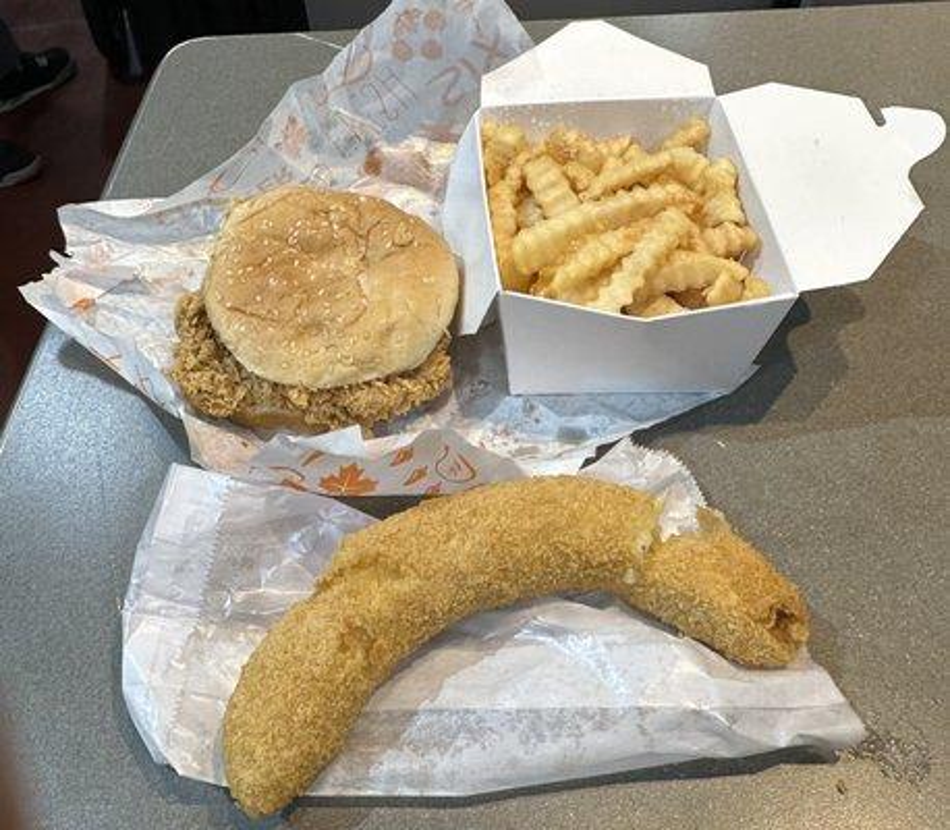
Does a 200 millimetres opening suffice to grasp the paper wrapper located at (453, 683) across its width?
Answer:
Yes.
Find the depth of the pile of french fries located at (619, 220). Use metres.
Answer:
0.583 metres.
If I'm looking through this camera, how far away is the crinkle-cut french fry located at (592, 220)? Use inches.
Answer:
22.7 inches.
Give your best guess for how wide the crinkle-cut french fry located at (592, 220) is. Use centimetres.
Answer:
1.2 centimetres.
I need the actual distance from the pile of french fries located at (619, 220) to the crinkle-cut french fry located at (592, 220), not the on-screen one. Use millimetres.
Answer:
13 millimetres.
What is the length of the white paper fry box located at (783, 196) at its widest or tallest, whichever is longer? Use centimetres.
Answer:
20.5 centimetres.
